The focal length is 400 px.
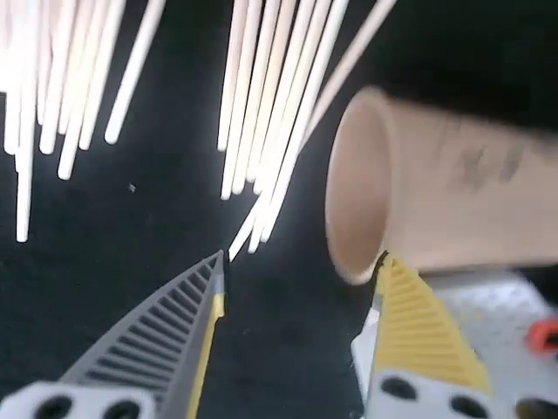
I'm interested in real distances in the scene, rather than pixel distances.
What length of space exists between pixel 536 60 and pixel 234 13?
13.3cm

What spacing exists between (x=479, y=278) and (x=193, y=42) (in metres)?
0.181

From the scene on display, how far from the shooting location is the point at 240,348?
23.4 centimetres

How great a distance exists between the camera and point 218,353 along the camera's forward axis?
0.237m

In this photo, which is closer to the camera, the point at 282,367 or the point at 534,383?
the point at 534,383

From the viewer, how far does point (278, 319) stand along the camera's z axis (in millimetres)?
226

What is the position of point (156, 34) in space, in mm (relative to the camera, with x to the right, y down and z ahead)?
(-51, -78, 182)

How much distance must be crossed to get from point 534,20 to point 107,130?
0.199m

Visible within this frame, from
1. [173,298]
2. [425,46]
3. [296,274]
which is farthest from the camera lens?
[296,274]

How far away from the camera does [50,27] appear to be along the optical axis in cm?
18.1

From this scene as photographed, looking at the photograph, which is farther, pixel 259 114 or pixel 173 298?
pixel 259 114

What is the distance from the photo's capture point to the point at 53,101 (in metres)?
0.193

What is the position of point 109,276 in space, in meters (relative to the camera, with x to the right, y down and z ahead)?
(-0.090, 0.041, 0.226)

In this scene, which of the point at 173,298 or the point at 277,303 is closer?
the point at 173,298

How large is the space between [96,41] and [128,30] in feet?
0.052

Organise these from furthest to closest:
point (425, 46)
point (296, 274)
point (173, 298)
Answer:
point (296, 274), point (425, 46), point (173, 298)

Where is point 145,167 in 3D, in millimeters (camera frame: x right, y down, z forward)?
(-63, -19, 203)

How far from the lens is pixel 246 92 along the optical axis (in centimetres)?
18.6

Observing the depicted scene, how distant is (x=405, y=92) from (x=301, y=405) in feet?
0.623

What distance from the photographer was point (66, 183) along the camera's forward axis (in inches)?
8.26

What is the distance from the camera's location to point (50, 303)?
0.774 feet

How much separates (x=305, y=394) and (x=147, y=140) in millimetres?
174

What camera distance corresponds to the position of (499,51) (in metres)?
0.172
